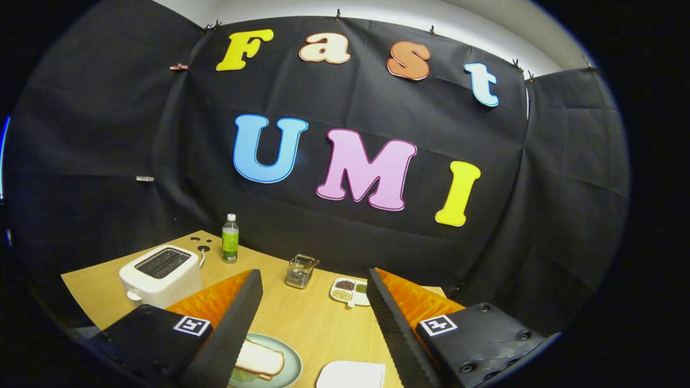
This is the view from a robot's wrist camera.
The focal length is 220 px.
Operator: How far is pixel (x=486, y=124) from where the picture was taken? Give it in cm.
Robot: Approximately 75.0 centimetres
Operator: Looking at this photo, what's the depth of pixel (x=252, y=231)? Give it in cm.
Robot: Approximately 87.8 centimetres
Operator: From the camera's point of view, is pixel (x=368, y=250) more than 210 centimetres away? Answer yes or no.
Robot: No
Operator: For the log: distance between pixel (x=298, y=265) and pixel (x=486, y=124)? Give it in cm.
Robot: Approximately 98.1 centimetres
